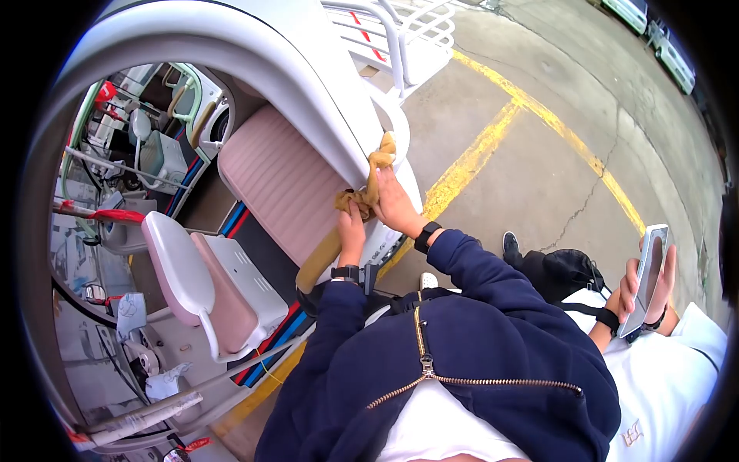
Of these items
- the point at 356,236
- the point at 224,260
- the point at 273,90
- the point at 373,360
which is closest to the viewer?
the point at 273,90

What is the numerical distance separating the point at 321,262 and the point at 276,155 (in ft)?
1.734

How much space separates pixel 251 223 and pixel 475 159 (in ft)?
4.876

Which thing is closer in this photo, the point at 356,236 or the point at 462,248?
the point at 462,248

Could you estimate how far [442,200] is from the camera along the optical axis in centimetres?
137.3

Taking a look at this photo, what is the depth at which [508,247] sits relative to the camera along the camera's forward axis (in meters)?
1.227

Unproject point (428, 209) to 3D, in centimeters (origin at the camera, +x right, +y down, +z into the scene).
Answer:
(31.0, -23.0, 139.0)

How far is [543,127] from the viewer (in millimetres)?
1245

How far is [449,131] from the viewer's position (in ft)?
4.601

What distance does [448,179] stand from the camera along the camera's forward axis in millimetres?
1375

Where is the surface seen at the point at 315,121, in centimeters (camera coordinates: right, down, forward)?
(-7.0, -14.2, 23.3)

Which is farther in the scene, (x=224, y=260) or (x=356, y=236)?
(x=224, y=260)

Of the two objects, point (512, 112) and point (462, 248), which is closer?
point (462, 248)

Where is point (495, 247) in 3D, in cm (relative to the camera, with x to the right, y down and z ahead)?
(72.5, 0.1, 133.0)

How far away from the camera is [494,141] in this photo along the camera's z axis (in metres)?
1.318

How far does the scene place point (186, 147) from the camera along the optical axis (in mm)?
1506

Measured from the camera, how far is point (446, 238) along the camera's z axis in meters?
0.425

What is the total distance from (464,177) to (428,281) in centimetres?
67.9

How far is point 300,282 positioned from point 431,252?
36.8 cm

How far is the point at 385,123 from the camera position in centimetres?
52.1

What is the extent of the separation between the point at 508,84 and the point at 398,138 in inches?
65.27

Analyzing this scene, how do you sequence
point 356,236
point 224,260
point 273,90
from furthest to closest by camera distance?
point 224,260, point 356,236, point 273,90

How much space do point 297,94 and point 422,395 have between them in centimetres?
29.8
